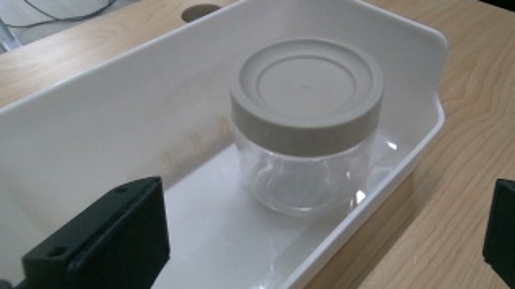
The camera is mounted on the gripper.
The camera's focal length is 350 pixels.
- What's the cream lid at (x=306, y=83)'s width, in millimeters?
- 71 mm
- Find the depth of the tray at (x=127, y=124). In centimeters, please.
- 21 cm
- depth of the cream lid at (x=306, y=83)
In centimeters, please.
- 19 cm
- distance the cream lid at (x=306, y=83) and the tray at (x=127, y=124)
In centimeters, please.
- 11 cm
